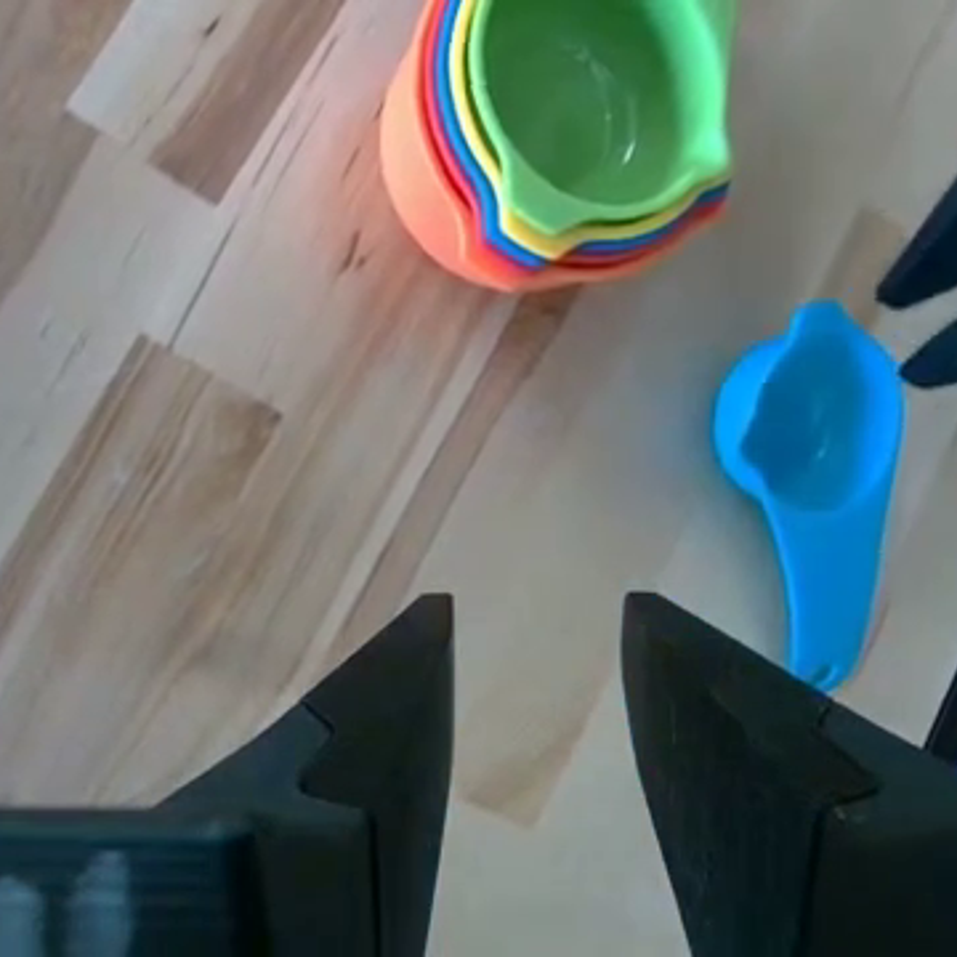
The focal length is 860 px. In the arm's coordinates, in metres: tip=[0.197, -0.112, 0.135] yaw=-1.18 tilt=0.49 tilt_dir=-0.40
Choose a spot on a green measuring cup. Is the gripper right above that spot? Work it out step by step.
Green measuring cup: pixel (599, 70)
Spot straight below the gripper: (326, 545)
Offset right in the image ≈ 0.062 m
Offset up in the image ≈ 0.127 m
Image right, in the arm's axes = (cos(yaw), sin(yaw)) = (cos(-1.18), sin(-1.18)) = (0.381, -0.925)
Image up, in the arm's axes = (-sin(yaw), cos(yaw)) = (0.925, 0.381)
Move = offset right · image right + offset up · image up = 0.062 · (0.381, -0.925) + 0.127 · (0.925, 0.381) = (0.141, -0.009) m
Target = tip + move = (0.197, -0.112) + (0.141, -0.009) = (0.338, -0.121) m
Length of the move = √(0.141² + (-0.009)²) = 0.141 m
Lined up (within 0.02 m)? 0.141 ≥ 0.02, so no
